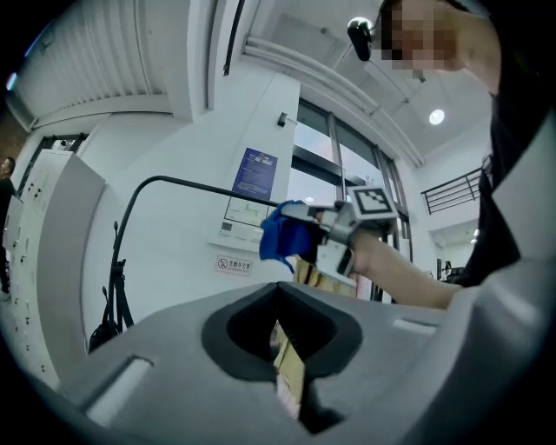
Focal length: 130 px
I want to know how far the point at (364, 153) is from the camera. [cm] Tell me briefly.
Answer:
Around 270 centimetres.
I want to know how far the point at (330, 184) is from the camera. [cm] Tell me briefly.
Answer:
Around 185 centimetres.
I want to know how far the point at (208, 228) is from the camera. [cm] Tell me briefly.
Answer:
Around 84 centimetres.
